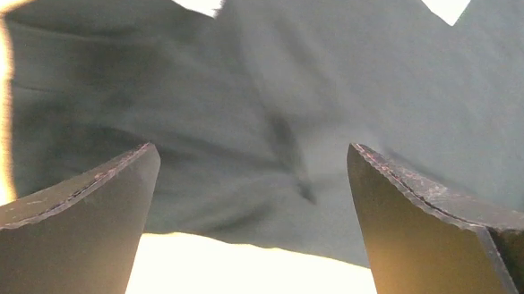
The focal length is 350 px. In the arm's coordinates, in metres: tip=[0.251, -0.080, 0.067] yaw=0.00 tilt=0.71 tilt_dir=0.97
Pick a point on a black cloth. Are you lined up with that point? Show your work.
Black cloth: pixel (323, 54)
Where the gripper would land if lowered straight down: (207, 110)
Error right in the image ≈ 0.078 m
Error up in the image ≈ 0.026 m
Image right, in the arm's axes = (cos(yaw), sin(yaw)) = (cos(0.00), sin(0.00)) = (1.000, 0.000)
Image up, in the arm's axes = (-sin(yaw), cos(yaw)) = (0.000, 1.000)
Move = error right × image right + error up × image up = 0.078 × (1.000, 0.000) + 0.026 × (0.000, 1.000) = (0.078, 0.026) m
Goal = tip + move = (0.251, -0.080) + (0.078, 0.026) = (0.329, -0.054) m
Length of the move = √(0.078² + 0.026²) = 0.082 m
Lined up (within 0.02 m)? 0.082 ≥ 0.02, so no
